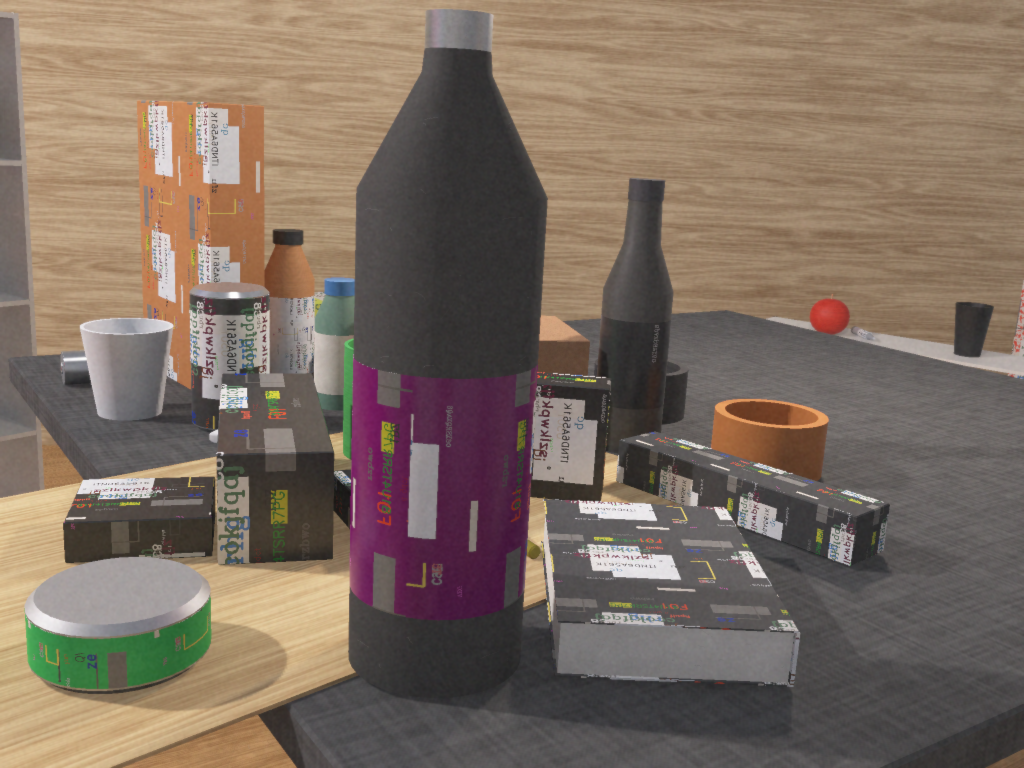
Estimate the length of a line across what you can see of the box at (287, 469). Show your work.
Actual span ≈ 6.8 cm
Opposite edges: (216, 469), (333, 469)
Span in the image = 333 − 216 = 117 px
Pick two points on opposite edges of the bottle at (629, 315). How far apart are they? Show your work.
Actual span ≈ 5.9 cm
Opposite edges: (601, 313), (670, 318)
Span in the image = √((670 − 601)² + (318 − 313)²) = 69 px
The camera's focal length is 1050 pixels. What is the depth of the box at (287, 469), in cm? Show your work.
Distance = focal length × actual span ÷ span in the image = 1050 × 6.8 ÷ 117 = 61.0 cm
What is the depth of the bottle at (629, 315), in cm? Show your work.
Distance = focal length × actual span ÷ span in the image = 1050 × 5.9 ÷ 69 = 89.8 cm
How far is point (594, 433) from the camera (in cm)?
75.5
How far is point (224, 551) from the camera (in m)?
0.626
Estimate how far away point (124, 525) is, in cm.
62.1
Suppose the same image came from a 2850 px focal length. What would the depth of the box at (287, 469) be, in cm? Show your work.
Distance = focal length × actual span ÷ span in the image = 2850 × 6.8 ÷ 117 = 165.6 cm
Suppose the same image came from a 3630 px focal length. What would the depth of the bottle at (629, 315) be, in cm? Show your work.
Distance = focal length × actual span ÷ span in the image = 3630 × 5.9 ÷ 69 = 310.4 cm
